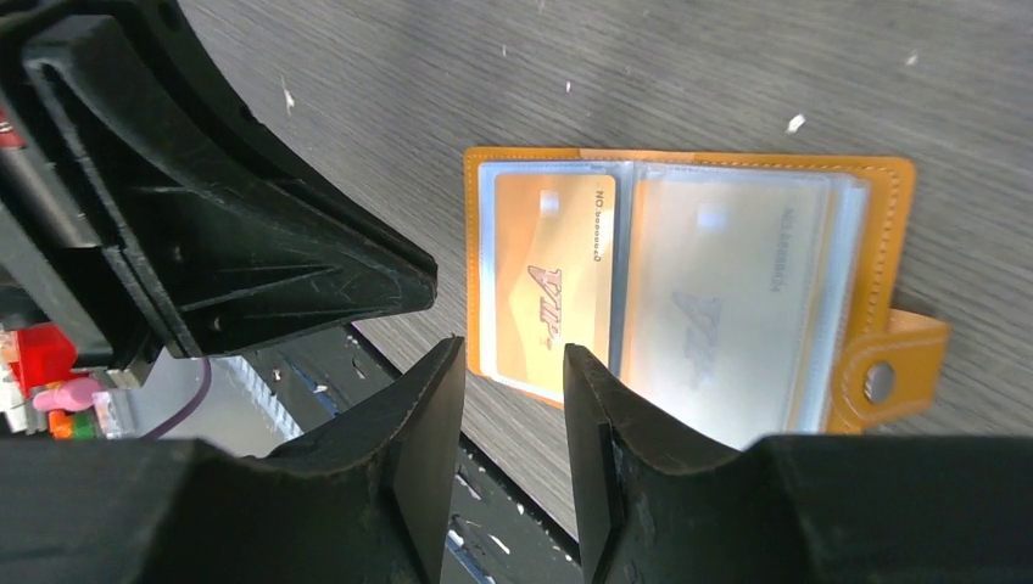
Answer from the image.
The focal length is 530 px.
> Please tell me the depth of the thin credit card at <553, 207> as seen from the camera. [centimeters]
Looks like 20 centimeters.
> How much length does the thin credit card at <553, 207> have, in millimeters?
85 millimeters, roughly.
